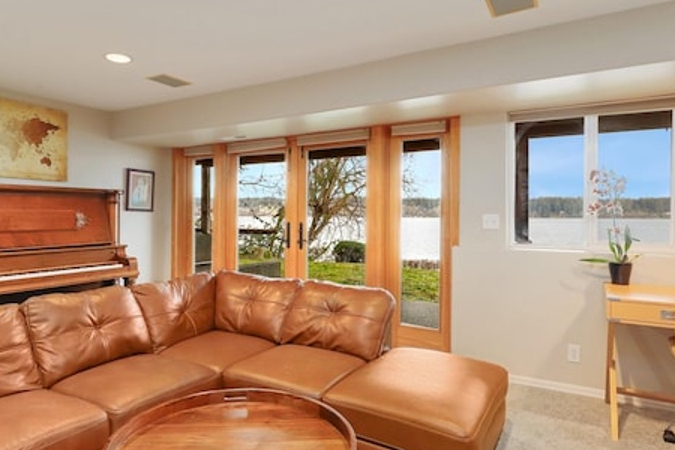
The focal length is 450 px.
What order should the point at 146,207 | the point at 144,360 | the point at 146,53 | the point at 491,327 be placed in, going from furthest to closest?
the point at 146,207, the point at 491,327, the point at 146,53, the point at 144,360

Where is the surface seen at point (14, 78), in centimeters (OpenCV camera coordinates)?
(-275, -124, 346)

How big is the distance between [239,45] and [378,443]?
2476 millimetres

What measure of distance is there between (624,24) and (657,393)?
2319 mm

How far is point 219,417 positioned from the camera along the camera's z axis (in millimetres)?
1793

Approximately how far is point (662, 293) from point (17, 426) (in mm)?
3433

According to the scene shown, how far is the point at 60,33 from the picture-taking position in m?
2.59

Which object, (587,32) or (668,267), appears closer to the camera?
(587,32)

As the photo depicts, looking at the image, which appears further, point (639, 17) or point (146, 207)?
point (146, 207)

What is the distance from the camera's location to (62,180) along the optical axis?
424 centimetres

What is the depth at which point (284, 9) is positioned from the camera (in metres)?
2.39

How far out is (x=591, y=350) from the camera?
3.40 meters

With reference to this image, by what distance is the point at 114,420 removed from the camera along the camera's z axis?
1.95 meters

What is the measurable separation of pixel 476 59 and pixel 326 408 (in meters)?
2.32

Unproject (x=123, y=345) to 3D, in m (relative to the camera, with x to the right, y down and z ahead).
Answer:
(-1.25, 0.70, 2.56)

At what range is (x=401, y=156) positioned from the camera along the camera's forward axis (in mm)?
4169

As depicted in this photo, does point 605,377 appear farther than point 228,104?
No

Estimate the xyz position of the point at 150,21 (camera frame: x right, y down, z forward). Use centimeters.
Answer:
(-111, -120, 247)

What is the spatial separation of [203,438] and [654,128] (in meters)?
3.47

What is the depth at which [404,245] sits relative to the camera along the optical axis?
421cm

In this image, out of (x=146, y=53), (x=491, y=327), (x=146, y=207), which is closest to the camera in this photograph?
(x=146, y=53)

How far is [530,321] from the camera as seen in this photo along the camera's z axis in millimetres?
3570

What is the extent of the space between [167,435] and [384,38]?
2.49m
